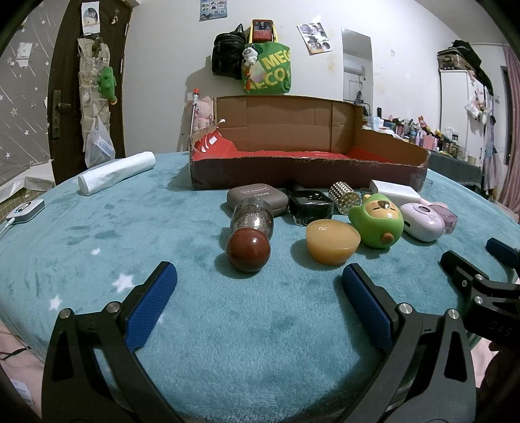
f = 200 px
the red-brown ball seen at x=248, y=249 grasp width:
2.5 cm
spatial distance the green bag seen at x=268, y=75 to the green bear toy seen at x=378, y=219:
128.2 cm
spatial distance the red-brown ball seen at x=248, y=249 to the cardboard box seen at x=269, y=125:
40.7 cm
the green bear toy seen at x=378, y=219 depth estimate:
12.3 cm
